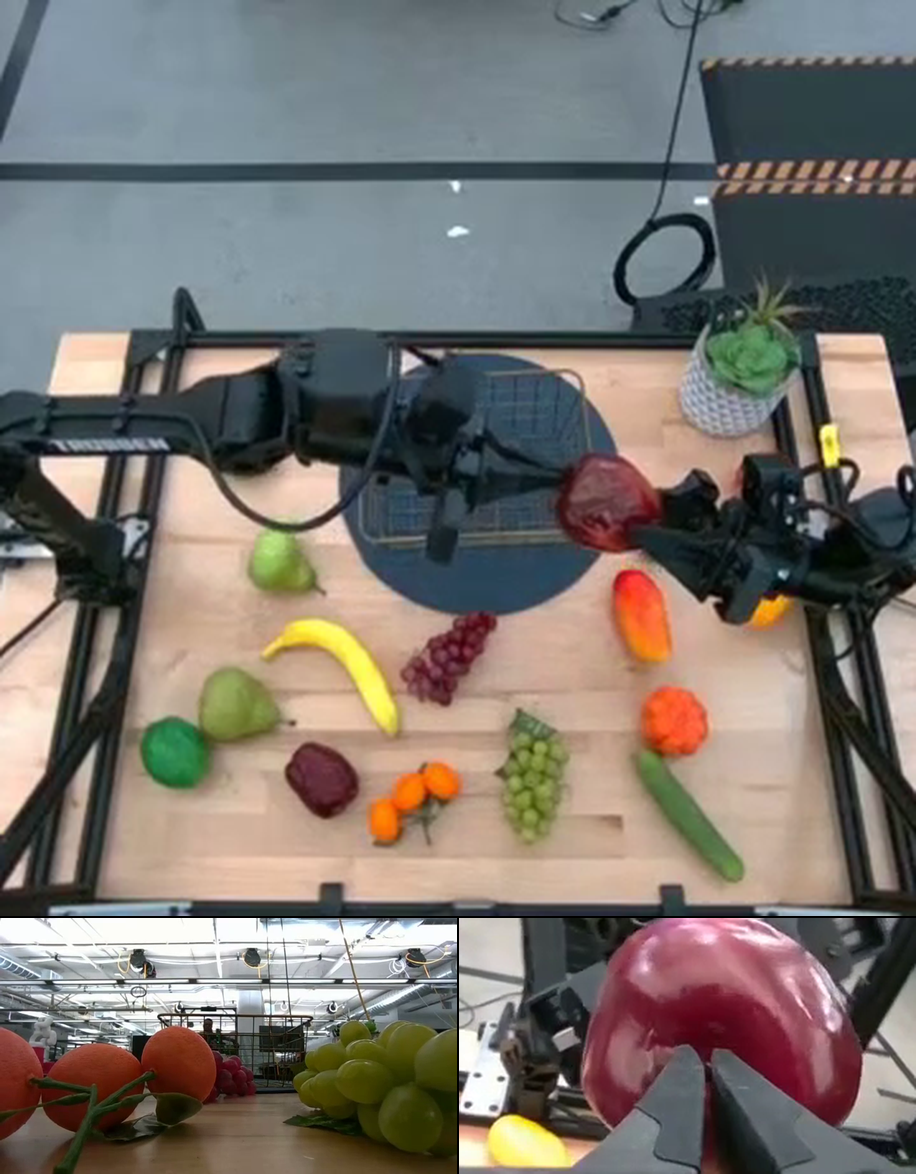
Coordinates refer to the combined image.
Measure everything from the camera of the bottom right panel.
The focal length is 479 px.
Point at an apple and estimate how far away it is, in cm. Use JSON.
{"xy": [728, 1020], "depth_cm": 11.4}
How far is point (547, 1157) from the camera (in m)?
0.515
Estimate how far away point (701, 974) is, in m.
0.116
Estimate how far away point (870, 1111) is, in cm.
228.3
